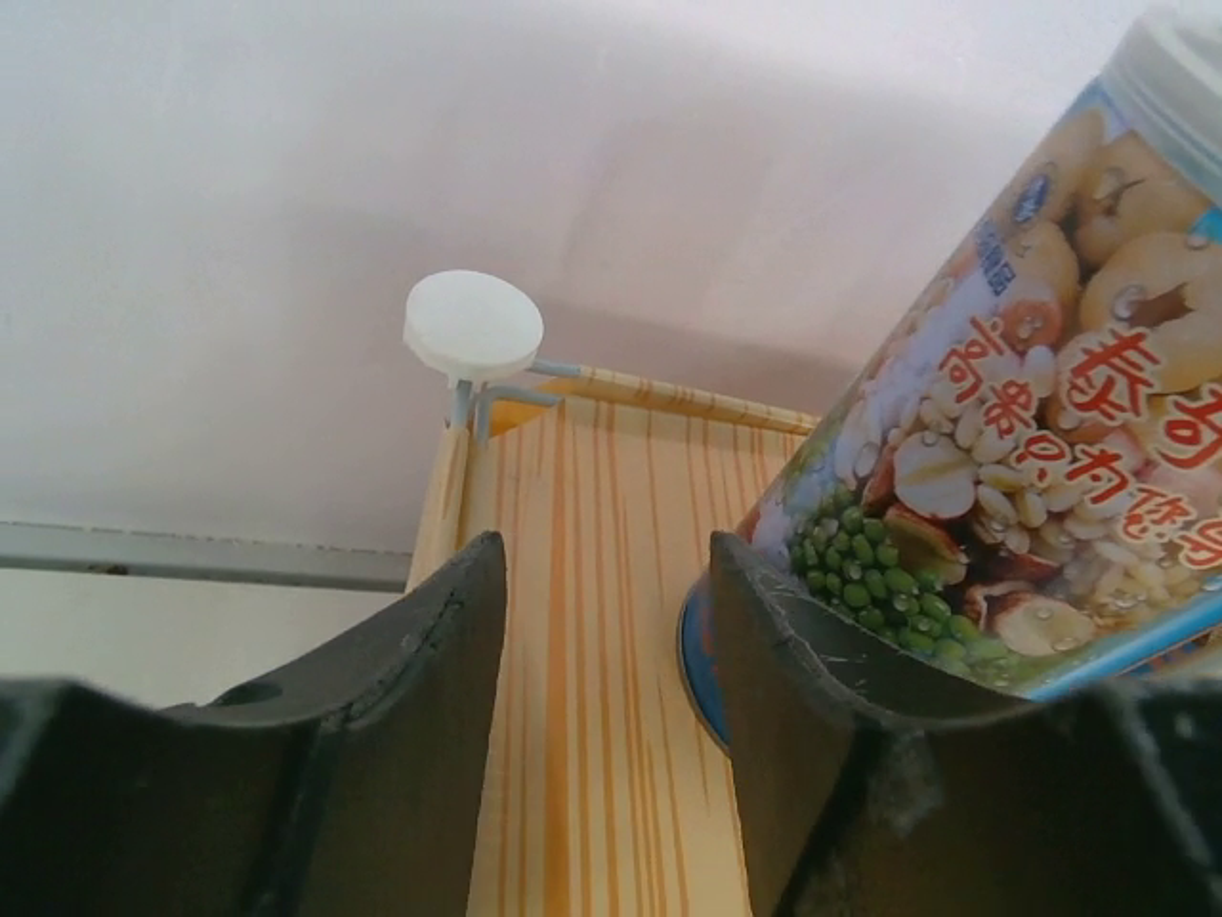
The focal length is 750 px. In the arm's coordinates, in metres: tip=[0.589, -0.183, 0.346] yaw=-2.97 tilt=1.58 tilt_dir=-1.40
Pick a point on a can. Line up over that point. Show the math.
Can: at (1003, 501)
Where the gripper would land: (571, 609)
Offset right in the image ≈ 0.034 m
Offset up in the image ≈ -0.024 m, ignoring height (the point only appears above the landing spot because of the viewpoint)
Image right, in the arm's axes = (cos(yaw), sin(yaw)) = (cos(-2.97), sin(-2.97)) = (-0.985, -0.171)
Image up, in the arm's axes = (-sin(yaw), cos(yaw)) = (0.171, -0.985)
Move = offset right × image right + offset up × image up = 0.034 × (-0.985, -0.171) + (-0.024) × (0.171, -0.985) = (-0.038, 0.018) m
Target = tip + move = (0.589, -0.183) + (-0.038, 0.018) = (0.551, -0.165) m
Distance to move = √((-0.038)² + 0.018²) = 0.042 m
Already lined up (within 0.02 m)? 0.042 ≥ 0.02, so no
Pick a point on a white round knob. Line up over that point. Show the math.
White round knob: at (472, 325)
Where the gripper would land: (571, 609)
Offset right in the image ≈ -0.033 m
Offset up in the image ≈ 0.070 m
Image right, in the arm's axes = (cos(yaw), sin(yaw)) = (cos(-2.97), sin(-2.97)) = (-0.985, -0.171)
Image up, in the arm's axes = (-sin(yaw), cos(yaw)) = (0.171, -0.985)
Move = offset right × image right + offset up × image up = -0.033 × (-0.985, -0.171) + 0.070 × (0.171, -0.985) = (0.044, -0.063) m
Target = tip + move = (0.589, -0.183) + (0.044, -0.063) = (0.633, -0.246) m
Distance to move = √(0.044² + (-0.063)²) = 0.077 m
Already lined up (within 0.02 m)? 0.077 ≥ 0.02, so no
